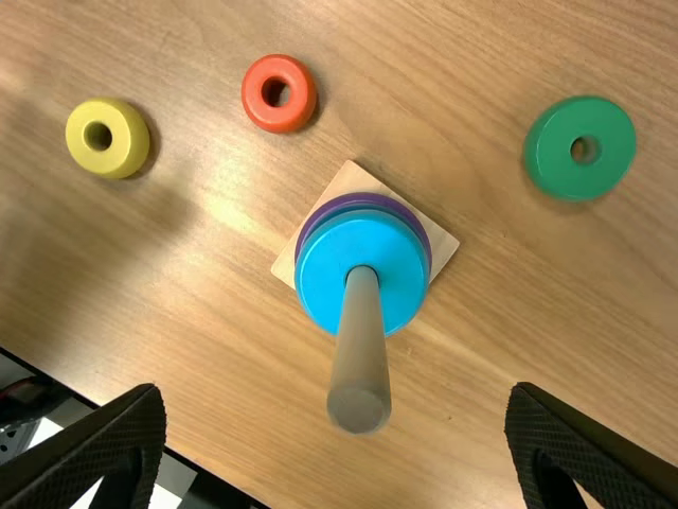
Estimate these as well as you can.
deeper of the spot at [191, 472] and the spot at [672, 136] ... spot at [191, 472]
lens-to-spot at [210, 32] distance (cm) ... 24.7
estimated 3D distance, the spot at [191, 472] to the spot at [487, 428] (cm) ... 23.0
the spot at [210, 32] / the spot at [24, 117] distance (cm) ... 13.7
the spot at [503, 216]–the spot at [108, 296] distance (cm) ... 27.2
the spot at [24, 117] depth (cm) ... 26.7
depth at the spot at [108, 296] (cm) ... 28.8
